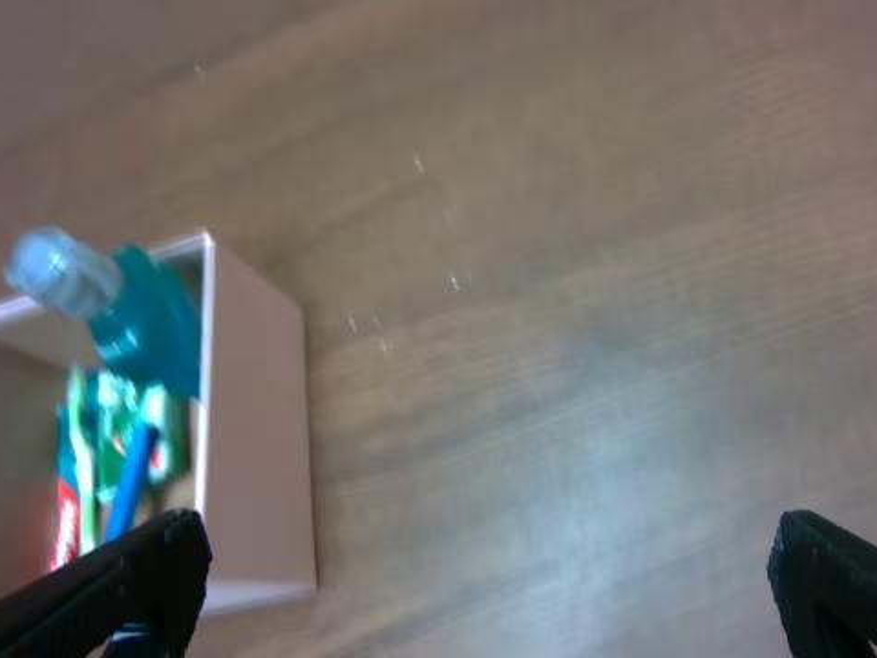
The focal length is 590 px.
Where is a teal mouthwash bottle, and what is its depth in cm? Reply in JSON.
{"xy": [117, 293], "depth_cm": 27.5}
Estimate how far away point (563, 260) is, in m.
0.380
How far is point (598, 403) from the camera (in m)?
0.336
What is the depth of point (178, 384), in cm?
31.8
